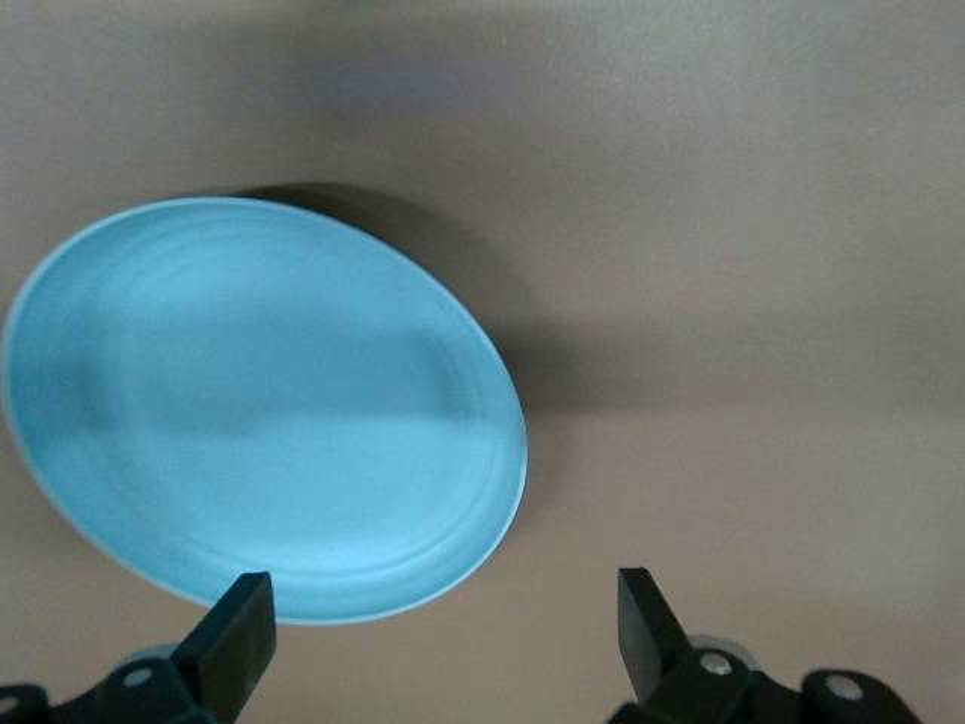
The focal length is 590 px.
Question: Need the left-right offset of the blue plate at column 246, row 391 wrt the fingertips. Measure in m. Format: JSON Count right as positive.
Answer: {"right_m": -0.090}

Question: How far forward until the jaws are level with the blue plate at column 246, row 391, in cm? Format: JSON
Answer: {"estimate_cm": 8.8}

